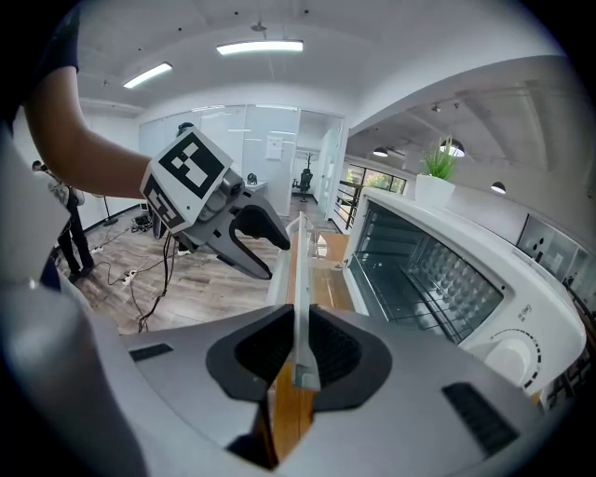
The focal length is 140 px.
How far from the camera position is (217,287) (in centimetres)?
117.4

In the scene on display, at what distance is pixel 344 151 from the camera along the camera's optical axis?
267.9 cm

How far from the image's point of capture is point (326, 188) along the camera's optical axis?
11.147ft

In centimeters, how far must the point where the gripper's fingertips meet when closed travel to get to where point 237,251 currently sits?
9.4

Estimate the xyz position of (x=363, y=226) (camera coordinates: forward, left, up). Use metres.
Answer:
(0.352, -0.162, 0.025)

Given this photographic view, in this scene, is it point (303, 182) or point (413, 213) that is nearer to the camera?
point (413, 213)

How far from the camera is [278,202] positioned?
10.121 ft

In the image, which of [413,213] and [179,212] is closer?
[179,212]

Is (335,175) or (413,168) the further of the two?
(413,168)

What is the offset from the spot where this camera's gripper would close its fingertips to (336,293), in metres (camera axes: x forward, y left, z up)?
(0.250, -0.100, -0.099)

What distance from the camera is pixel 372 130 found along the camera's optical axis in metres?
3.80

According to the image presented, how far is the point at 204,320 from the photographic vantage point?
2.830 feet

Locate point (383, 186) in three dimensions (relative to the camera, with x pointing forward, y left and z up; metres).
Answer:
(5.149, -3.340, 2.044)

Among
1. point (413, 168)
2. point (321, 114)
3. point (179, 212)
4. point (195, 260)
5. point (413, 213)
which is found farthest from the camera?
point (413, 168)

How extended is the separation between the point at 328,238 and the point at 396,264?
0.32 meters

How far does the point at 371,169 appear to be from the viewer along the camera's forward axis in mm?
4812

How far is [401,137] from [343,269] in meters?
5.80

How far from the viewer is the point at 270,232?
21.7 cm

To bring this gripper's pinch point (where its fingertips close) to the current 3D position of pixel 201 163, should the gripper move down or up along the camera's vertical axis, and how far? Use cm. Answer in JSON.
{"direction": "up", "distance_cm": 12.4}

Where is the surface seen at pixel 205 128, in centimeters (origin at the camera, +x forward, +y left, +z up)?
(222.1, 207.4, 233.0)

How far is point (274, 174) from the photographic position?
9.191 feet

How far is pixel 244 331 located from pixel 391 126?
5.50 m

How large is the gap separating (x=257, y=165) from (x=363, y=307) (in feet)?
10.13

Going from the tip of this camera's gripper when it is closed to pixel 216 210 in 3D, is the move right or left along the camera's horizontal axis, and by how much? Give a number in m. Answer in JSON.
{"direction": "left", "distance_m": 0.086}

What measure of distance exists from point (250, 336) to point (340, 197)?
3.57m

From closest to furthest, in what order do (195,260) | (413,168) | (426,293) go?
1. (426,293)
2. (195,260)
3. (413,168)

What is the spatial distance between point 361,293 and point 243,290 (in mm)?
1182
